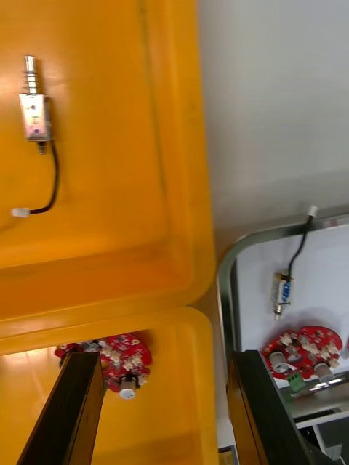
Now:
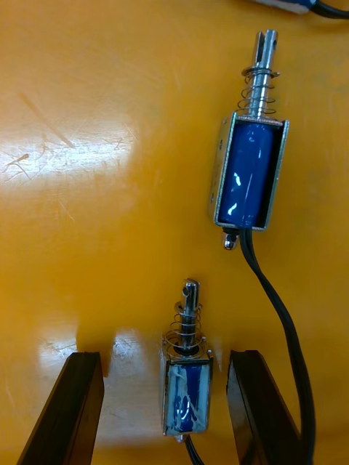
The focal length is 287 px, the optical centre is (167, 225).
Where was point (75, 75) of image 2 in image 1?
out of view
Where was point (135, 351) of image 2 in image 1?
out of view
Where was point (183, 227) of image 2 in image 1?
out of view
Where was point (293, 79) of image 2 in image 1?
out of view
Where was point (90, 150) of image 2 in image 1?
out of view
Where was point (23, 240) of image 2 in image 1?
out of view
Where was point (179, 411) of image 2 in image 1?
out of view
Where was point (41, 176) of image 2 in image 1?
out of view
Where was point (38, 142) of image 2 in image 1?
out of view
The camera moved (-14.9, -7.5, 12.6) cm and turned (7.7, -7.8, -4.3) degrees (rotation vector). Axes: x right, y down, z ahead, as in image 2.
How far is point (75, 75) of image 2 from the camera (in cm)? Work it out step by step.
Match in image 1: out of view, so can't triangulate
Depth by eye ≈ 8.2 cm
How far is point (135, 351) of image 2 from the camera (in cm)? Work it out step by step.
Match in image 1: out of view, so can't triangulate
Depth by eye ≈ 10.4 cm
